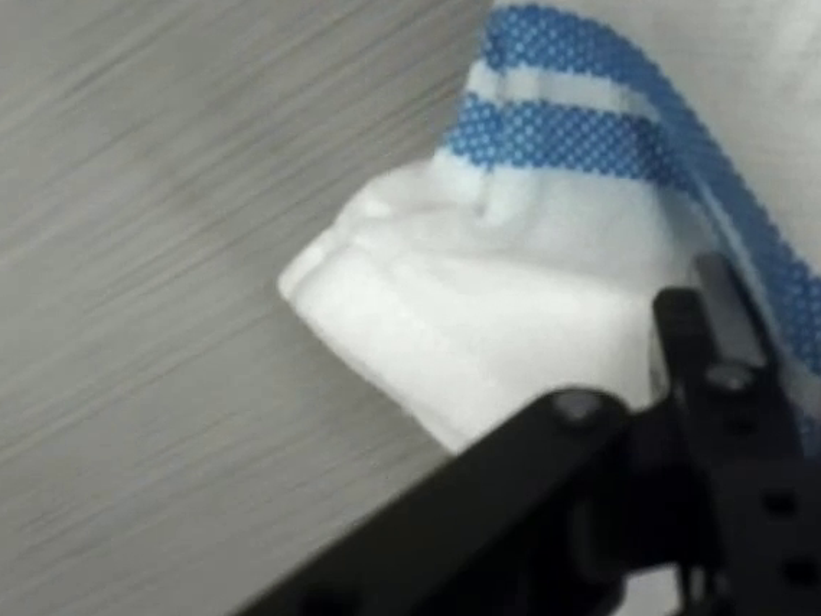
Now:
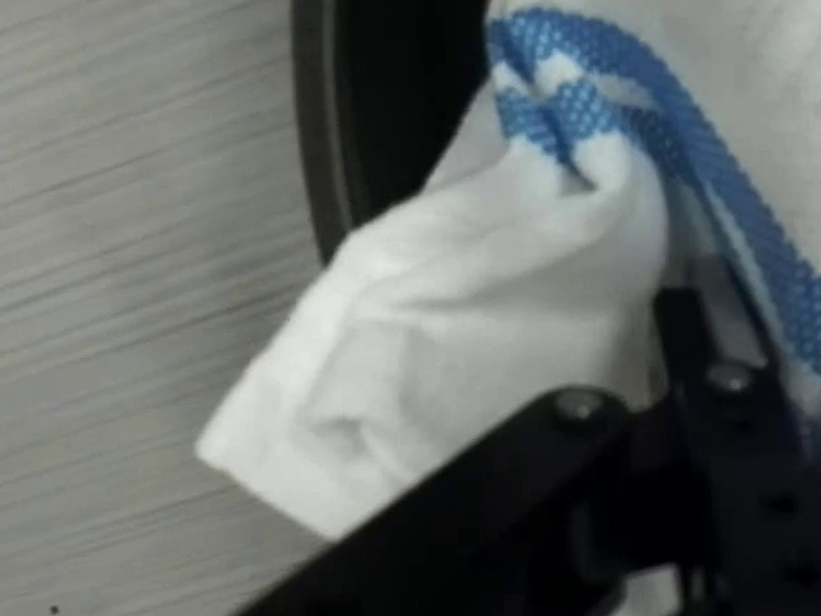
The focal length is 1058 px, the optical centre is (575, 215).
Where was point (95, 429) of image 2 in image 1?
out of view
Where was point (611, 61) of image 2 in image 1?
moved
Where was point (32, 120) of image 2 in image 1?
out of view
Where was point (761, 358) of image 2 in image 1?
on the gripper
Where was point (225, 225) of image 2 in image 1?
out of view
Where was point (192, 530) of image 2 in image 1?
out of view
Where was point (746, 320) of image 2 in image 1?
on the gripper
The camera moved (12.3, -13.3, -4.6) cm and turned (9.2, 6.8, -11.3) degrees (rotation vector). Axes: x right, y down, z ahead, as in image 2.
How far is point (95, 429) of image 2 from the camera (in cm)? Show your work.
Same point in image 1: out of view, so can't triangulate
Depth by eye ≈ 23.4 cm
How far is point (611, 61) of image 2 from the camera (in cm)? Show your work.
Same point in image 1: it moved, so can't triangulate
Depth by eye ≈ 15.9 cm
